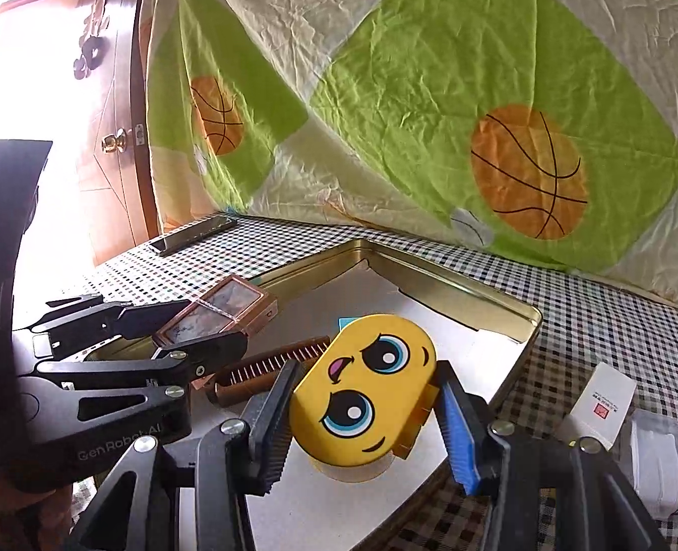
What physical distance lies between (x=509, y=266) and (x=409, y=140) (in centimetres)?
21.2

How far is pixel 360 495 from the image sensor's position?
13.3 centimetres

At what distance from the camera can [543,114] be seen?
0.849ft

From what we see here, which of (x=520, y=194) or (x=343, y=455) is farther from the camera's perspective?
(x=520, y=194)

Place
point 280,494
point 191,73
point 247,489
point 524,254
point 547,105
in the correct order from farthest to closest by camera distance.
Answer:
point 191,73 → point 524,254 → point 547,105 → point 280,494 → point 247,489

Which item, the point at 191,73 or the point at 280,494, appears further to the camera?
the point at 191,73

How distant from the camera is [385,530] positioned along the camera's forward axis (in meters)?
0.091

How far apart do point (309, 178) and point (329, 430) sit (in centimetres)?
43.6

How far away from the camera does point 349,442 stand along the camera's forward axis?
0.275 ft

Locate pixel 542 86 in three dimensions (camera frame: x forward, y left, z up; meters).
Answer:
(0.244, -0.222, 0.218)

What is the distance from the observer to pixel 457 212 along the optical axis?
382 millimetres

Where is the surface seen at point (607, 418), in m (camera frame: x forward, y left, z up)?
(0.126, -0.169, -0.091)

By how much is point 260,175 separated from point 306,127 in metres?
0.116

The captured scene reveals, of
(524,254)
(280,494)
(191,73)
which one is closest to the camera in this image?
(280,494)

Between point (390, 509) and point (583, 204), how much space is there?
36.8 cm

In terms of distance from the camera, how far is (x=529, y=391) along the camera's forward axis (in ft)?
0.620

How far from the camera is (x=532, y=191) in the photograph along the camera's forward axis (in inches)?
12.02

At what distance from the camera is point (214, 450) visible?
0.216 ft

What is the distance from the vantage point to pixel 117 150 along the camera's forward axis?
626 mm

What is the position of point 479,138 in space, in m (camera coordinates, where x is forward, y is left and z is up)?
(0.313, -0.161, 0.164)

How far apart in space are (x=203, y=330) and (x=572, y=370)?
0.922 ft

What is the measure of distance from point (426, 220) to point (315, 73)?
268mm

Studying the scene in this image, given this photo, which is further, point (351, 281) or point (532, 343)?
point (351, 281)
